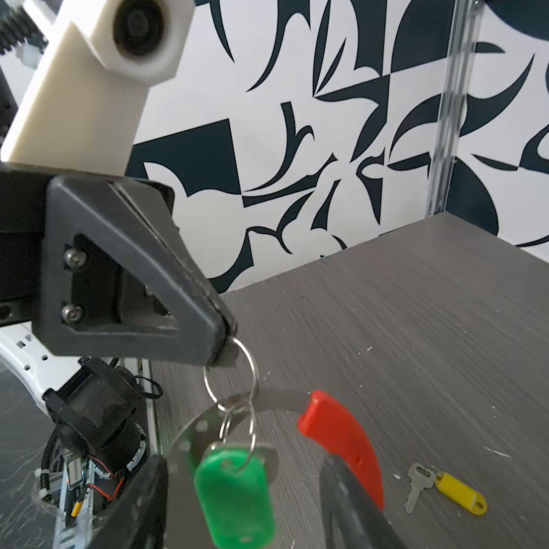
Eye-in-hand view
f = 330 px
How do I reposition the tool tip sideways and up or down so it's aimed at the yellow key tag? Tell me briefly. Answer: Adjust 9 inches to the right and 10 inches down.
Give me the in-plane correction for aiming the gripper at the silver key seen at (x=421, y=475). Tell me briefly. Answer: Slide 8 inches to the right and 10 inches down.
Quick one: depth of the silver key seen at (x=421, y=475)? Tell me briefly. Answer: Close to 15 inches.
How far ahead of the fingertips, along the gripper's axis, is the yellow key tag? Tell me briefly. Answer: The yellow key tag is 6 inches ahead.
